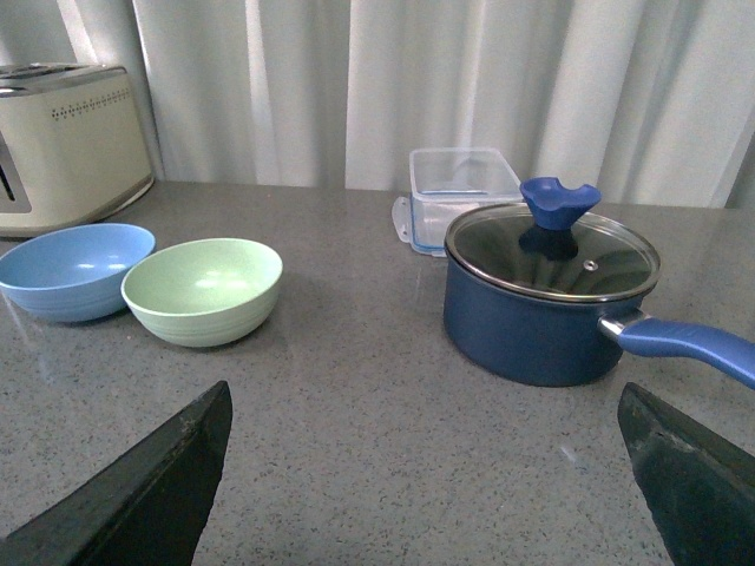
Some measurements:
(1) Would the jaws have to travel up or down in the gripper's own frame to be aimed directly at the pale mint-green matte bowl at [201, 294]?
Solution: You'd move down.
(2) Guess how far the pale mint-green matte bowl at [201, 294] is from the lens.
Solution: 46.5 centimeters.
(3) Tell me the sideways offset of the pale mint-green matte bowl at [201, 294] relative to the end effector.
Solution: From here, 18.5 centimeters to the left.
